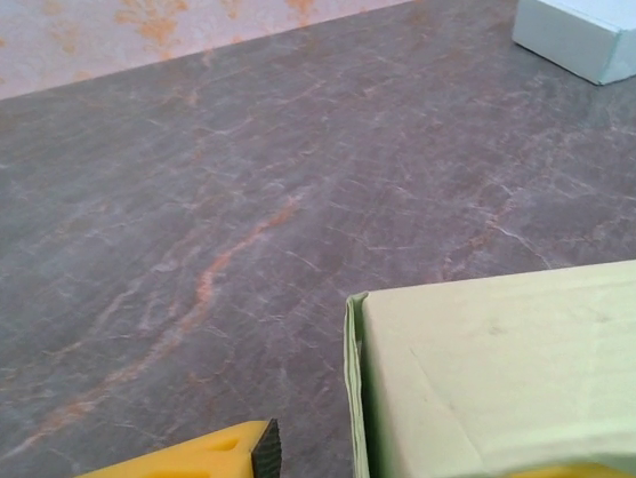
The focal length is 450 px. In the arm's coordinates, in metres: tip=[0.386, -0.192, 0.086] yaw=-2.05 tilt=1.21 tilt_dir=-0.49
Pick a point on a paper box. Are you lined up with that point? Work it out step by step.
Paper box: pixel (478, 380)
Spot straight below the gripper: (358, 442)
Error right in the picture ≈ 0.021 m
Error up in the picture ≈ 0.002 m
Picture right, in the arm's axes = (cos(yaw), sin(yaw)) = (cos(-2.05), sin(-2.05)) = (-0.461, -0.887)
Picture up, in the arm's axes = (-sin(yaw), cos(yaw)) = (0.887, -0.461)
Move = error right * picture right + error up * picture up = 0.021 * (-0.461, -0.887) + 0.002 * (0.887, -0.461) = (-0.008, -0.020) m
Target = tip + move = (0.386, -0.192) + (-0.008, -0.020) = (0.378, -0.212) m
Distance to move = sqrt((-0.008)^2 + (-0.020)^2) = 0.022 m
Lined up (within 0.02 m)? 0.022 >= 0.02, so no
